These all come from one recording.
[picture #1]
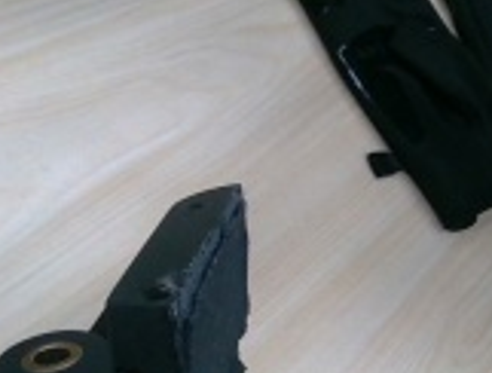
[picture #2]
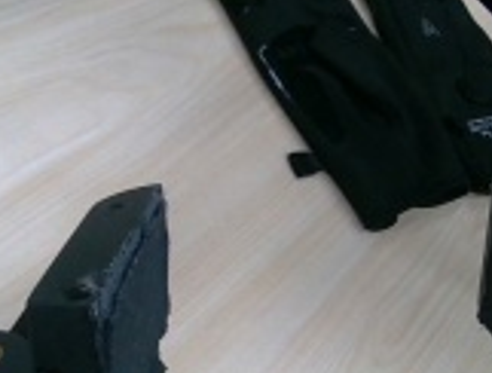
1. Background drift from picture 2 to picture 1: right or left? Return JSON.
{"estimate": "right"}
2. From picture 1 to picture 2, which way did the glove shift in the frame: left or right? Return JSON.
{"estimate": "left"}
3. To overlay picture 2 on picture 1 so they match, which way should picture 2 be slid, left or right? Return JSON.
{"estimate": "right"}
